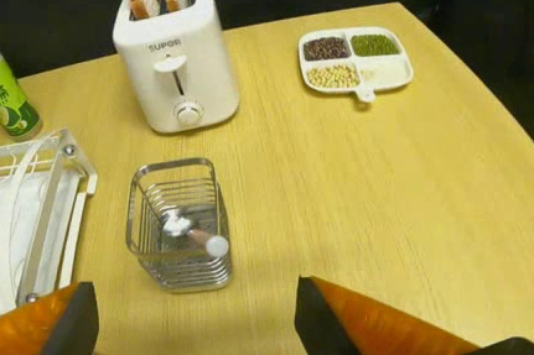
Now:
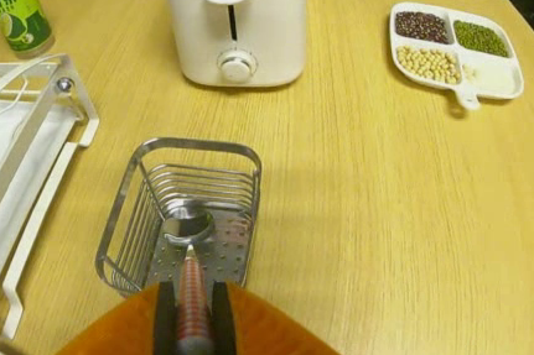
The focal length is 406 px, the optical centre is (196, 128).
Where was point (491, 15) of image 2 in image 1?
[382, 23]
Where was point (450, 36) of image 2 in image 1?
[348, 50]
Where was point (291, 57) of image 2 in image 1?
[227, 97]
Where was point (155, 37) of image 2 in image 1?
[122, 104]
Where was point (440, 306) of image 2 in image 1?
[381, 243]
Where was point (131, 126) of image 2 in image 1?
[122, 175]
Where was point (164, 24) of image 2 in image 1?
[127, 93]
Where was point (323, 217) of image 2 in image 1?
[276, 202]
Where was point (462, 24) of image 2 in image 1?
[358, 37]
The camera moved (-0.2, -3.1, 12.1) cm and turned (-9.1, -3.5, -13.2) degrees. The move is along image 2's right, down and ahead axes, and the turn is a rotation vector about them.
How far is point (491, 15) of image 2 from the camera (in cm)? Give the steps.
Same point in image 1: (382, 23)
Lens distortion: too large to triangulate
Depth ≈ 41.4 cm
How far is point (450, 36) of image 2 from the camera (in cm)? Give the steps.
Same point in image 1: (348, 50)
Lens distortion: too large to triangulate
Depth ≈ 36.7 cm
